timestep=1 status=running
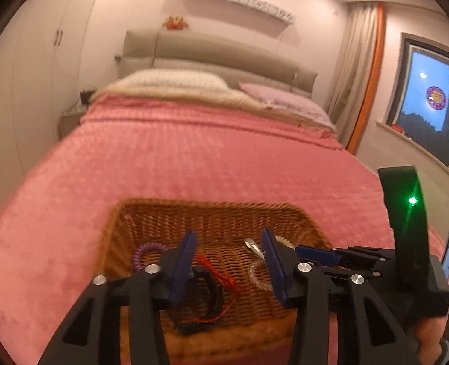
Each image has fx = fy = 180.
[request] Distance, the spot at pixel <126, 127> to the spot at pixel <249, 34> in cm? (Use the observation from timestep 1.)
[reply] Approximately 156.3cm.
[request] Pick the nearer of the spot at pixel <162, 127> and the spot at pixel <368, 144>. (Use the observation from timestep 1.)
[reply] the spot at pixel <162, 127>
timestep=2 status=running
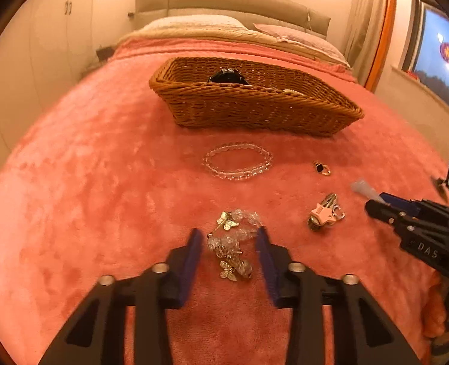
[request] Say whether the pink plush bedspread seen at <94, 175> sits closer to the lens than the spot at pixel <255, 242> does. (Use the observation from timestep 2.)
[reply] no
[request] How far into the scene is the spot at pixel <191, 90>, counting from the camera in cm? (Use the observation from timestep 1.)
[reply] I'd estimate 92.5cm.
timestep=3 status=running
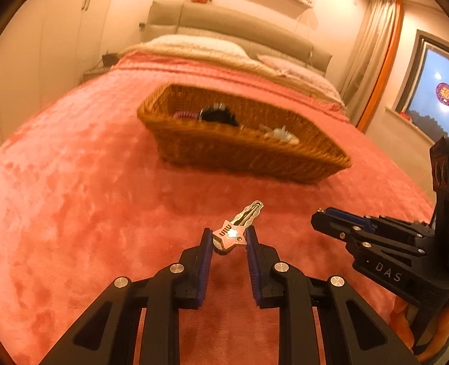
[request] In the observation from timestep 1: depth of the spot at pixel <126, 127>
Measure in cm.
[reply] That's 61.3cm.
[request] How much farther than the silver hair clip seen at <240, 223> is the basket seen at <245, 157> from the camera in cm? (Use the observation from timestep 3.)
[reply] Roughly 6.8cm farther from the camera.
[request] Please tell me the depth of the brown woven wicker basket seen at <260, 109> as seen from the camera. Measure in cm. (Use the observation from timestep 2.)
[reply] It's 19.2cm away.
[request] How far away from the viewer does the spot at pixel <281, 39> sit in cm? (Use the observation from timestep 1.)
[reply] Approximately 143.0cm.
